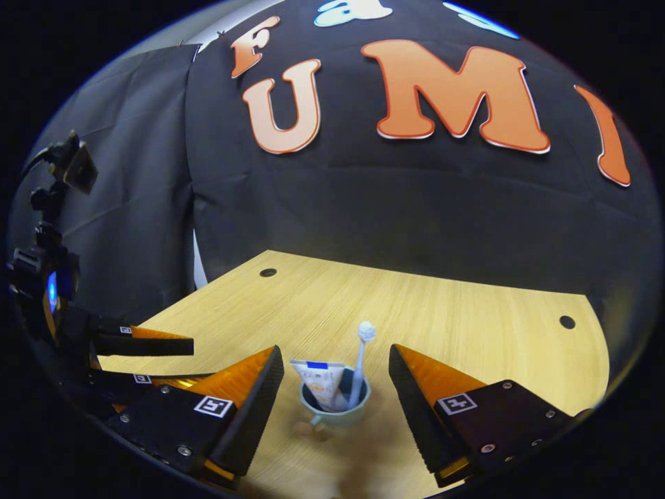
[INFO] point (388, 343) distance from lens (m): 0.329
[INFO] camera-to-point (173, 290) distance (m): 0.749
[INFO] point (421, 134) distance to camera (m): 0.384
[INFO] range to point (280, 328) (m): 0.387
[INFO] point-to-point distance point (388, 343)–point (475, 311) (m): 0.209
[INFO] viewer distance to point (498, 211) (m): 0.369
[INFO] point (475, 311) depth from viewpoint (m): 0.371
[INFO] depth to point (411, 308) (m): 0.418
